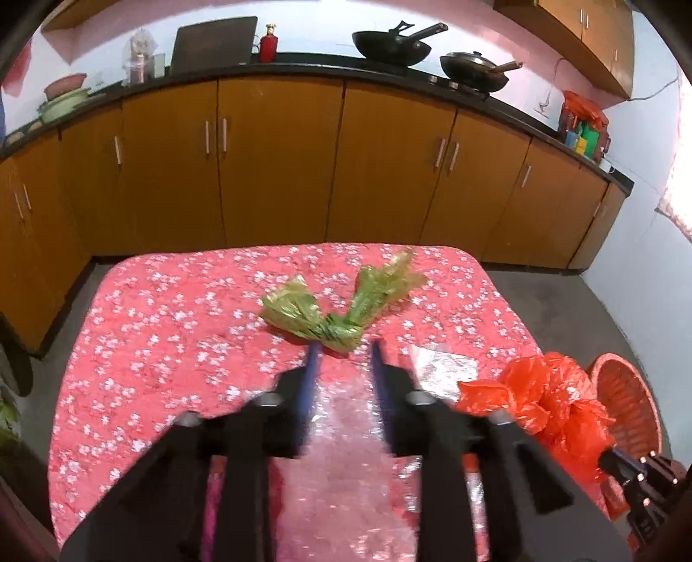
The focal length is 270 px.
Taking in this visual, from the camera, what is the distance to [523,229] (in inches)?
42.24

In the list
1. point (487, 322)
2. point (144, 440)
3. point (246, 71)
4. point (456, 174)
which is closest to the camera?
point (144, 440)

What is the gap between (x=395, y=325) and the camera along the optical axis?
0.273 m

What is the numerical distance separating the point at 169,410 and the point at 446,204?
1.029 metres

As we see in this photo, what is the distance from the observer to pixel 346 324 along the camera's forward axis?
0.234m

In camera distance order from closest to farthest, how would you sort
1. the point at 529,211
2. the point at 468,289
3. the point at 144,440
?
the point at 144,440, the point at 468,289, the point at 529,211

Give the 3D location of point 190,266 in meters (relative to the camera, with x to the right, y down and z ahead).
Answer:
(-0.192, -0.018, 0.288)

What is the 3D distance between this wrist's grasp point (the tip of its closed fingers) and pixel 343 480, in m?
0.107

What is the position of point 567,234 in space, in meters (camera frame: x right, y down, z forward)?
(1.264, -0.274, 1.118)

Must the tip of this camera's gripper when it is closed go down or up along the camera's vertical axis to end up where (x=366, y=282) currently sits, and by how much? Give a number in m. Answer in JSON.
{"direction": "up", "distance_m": 0.035}

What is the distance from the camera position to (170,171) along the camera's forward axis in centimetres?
70.3

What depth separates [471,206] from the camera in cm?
96.6

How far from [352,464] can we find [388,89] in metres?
0.870

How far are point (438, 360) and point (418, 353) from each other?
22mm

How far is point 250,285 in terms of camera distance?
11.20 inches

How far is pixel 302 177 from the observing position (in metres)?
0.814

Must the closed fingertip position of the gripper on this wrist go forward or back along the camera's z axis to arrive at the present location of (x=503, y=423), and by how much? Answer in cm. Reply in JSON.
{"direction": "back", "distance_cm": 7.2}

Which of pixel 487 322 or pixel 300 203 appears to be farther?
pixel 300 203

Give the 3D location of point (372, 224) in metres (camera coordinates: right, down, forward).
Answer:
(0.099, -0.215, 0.976)

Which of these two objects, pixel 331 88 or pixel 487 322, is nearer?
pixel 487 322

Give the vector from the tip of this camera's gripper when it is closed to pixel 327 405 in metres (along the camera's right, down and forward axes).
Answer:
(-0.015, 0.064, 0.066)

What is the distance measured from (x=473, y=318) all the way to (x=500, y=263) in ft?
3.869

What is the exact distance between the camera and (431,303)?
0.303 meters

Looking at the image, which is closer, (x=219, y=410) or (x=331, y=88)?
(x=219, y=410)

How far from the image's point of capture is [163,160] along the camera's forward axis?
2.203 feet

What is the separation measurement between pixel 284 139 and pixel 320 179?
0.589 ft

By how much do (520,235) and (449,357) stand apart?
1169 millimetres
